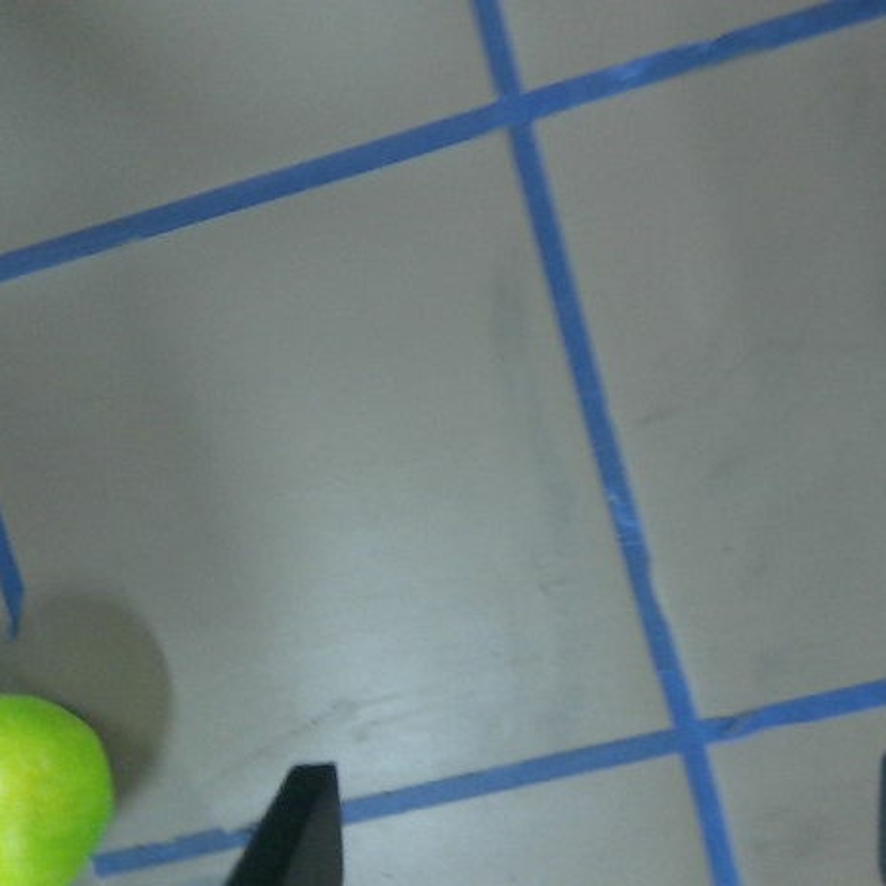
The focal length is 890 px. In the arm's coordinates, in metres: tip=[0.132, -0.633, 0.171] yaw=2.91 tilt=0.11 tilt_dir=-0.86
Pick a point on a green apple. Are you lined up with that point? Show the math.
Green apple: at (20, 797)
Where the gripper would land: (614, 592)
Gap right in the image ≈ -0.203 m
Gap up in the image ≈ -0.059 m
Image right, in the arm's axes = (cos(yaw), sin(yaw)) = (cos(2.91), sin(2.91)) = (-0.973, 0.230)
Image up, in the arm's axes = (-sin(yaw), cos(yaw)) = (-0.230, -0.973)
Move = gap right × image right + gap up × image up = -0.203 × (-0.973, 0.230) + (-0.059) × (-0.230, -0.973) = (0.211, 0.011) m
Goal = tip + move = (0.132, -0.633) + (0.211, 0.011) = (0.343, -0.622) m
Distance to move = √(0.211² + 0.011²) = 0.211 m
Lined up (within 0.02 m)? 0.211 ≥ 0.02, so no
